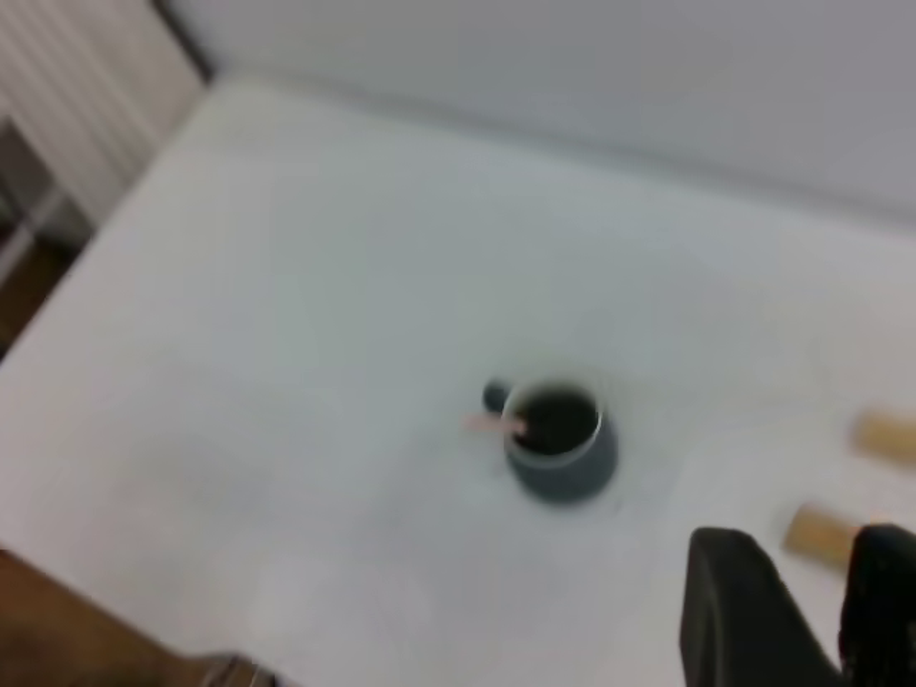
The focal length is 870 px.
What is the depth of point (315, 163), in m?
0.974
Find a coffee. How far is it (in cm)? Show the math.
Position in the image: (561, 418)
Opposite edges: (526, 424), (598, 420)
Apparent span = √((598 − 526)² + (424 − 420)²) = 72 px
True span ≈ 5.8 cm
Distance from the camera = focal length × true span / apparent span = 870 × 5.8 / 72 = 70.1 cm
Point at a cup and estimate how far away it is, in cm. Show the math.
Position in the image: (564, 454)
Opposite edges: (534, 384), (584, 498)
Apparent span = √((584 − 534)² + (498 − 384)²) = 124 px
True span ≈ 10.1 cm
Distance from the camera = focal length × true span / apparent span = 870 × 10.1 / 124 = 70.9 cm
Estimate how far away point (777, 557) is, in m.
0.670
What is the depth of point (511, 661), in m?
0.673
